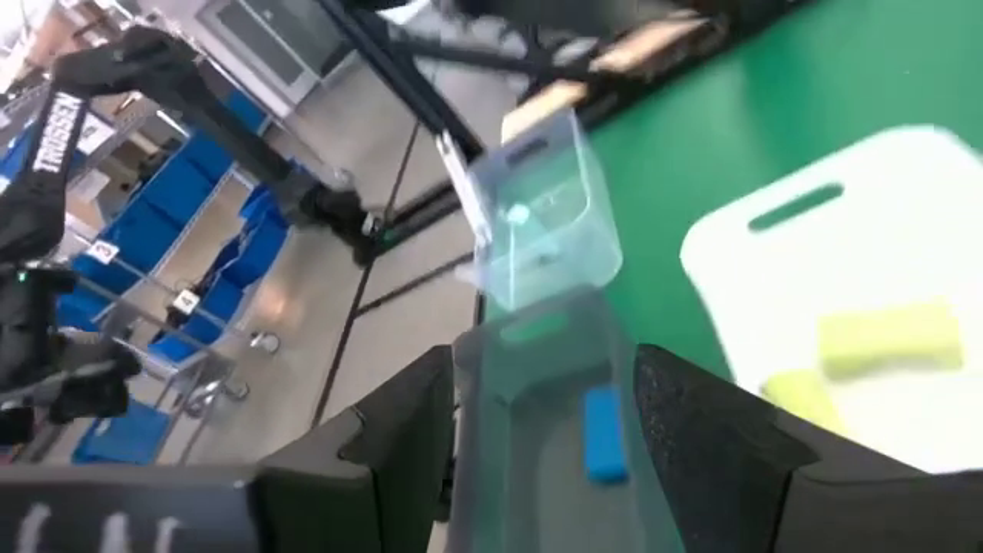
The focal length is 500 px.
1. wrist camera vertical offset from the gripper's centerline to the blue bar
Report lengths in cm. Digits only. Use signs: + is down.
+16.6
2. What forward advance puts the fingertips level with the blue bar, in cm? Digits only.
19.3
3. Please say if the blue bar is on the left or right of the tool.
right
